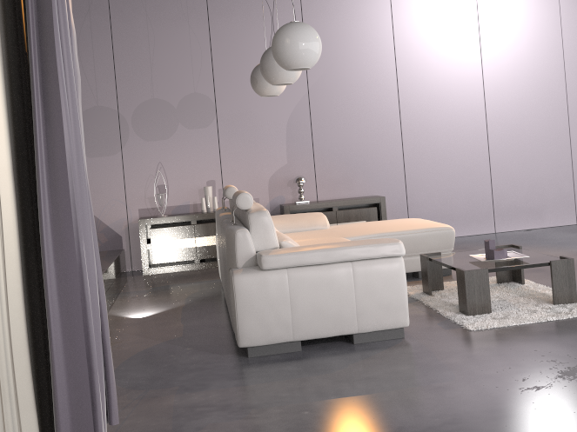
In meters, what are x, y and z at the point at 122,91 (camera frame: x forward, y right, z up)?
(8.04, -1.72, 1.29)

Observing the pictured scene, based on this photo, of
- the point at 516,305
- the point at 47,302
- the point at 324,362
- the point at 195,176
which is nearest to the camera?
the point at 47,302

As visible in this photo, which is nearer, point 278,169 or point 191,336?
point 191,336

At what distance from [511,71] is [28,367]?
23.8 feet

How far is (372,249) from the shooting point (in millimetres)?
4123

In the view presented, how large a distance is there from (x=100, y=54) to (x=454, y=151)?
155 inches

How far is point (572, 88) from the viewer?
863cm

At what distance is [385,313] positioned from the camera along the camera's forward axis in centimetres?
415

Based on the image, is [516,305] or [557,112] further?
[557,112]

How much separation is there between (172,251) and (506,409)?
17.2 ft

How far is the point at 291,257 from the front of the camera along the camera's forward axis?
4.08 metres

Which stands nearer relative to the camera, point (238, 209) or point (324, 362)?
point (324, 362)

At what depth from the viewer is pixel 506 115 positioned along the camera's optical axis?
856 centimetres

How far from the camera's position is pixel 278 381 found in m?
3.63

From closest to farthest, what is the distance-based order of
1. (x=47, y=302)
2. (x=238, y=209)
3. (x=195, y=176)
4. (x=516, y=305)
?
1. (x=47, y=302)
2. (x=516, y=305)
3. (x=238, y=209)
4. (x=195, y=176)

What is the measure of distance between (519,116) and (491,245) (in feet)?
13.6

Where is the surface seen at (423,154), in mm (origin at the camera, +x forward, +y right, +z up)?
(8466, 1499, 685)

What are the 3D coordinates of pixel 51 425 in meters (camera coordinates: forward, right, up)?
(2.68, -0.79, -0.70)

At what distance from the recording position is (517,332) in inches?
161

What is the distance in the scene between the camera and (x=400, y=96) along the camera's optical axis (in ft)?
27.5

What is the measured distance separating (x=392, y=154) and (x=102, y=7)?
3.43 m

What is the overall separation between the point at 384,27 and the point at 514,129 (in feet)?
6.19

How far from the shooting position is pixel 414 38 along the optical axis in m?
8.37
